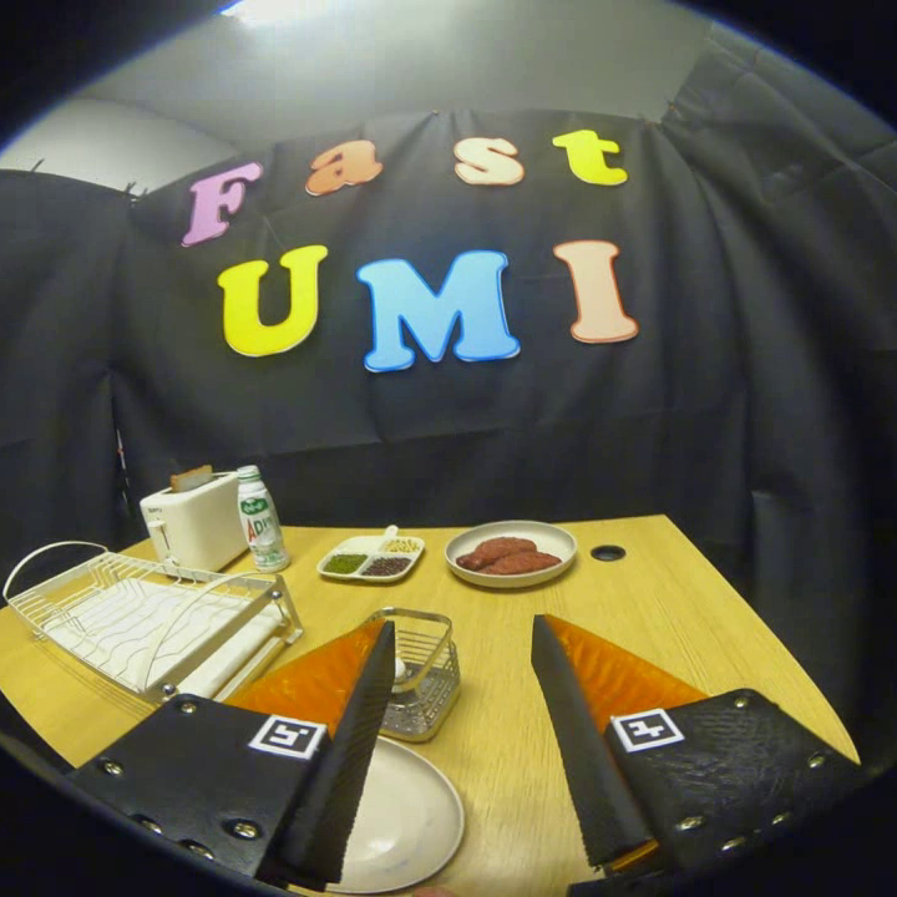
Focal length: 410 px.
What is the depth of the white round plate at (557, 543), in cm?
62.3
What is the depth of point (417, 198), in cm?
76.1
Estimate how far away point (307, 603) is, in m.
0.502
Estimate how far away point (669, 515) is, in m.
0.877
